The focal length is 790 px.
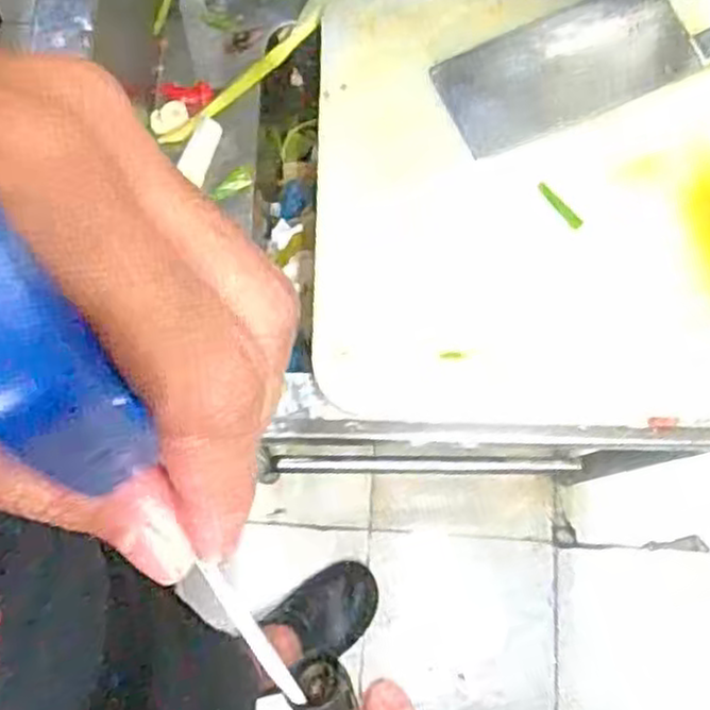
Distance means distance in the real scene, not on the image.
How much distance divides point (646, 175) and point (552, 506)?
32.18 inches

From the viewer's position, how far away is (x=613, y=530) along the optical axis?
1.296 m

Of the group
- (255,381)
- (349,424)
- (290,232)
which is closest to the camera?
(255,381)

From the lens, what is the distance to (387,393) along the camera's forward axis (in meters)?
0.565

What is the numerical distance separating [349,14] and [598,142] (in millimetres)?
220

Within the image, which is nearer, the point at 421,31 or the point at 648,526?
the point at 421,31

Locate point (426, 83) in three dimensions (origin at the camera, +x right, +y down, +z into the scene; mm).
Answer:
(55, -209, 600)

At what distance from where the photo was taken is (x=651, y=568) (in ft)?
4.221

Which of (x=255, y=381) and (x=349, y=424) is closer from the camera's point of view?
(x=255, y=381)

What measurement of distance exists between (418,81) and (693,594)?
103.0 centimetres

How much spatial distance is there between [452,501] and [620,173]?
828mm

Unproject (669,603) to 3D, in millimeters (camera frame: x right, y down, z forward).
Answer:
(504, 397, 1278)

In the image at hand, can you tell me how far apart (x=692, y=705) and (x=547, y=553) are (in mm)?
306

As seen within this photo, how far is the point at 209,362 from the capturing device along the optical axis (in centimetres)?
13.5

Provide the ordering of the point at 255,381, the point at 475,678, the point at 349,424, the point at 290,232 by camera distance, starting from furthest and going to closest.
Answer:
1. the point at 475,678
2. the point at 290,232
3. the point at 349,424
4. the point at 255,381

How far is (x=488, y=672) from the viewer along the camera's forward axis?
49.60 inches

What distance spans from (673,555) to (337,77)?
1.026 m

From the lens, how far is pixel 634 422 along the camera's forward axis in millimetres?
569

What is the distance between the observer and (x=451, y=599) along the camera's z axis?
1297 mm

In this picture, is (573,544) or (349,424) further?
(573,544)

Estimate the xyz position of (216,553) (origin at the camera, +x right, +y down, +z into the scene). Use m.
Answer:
(-0.027, 0.039, 0.159)

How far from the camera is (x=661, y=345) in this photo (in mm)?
582

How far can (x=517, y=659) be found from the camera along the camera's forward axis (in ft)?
4.138
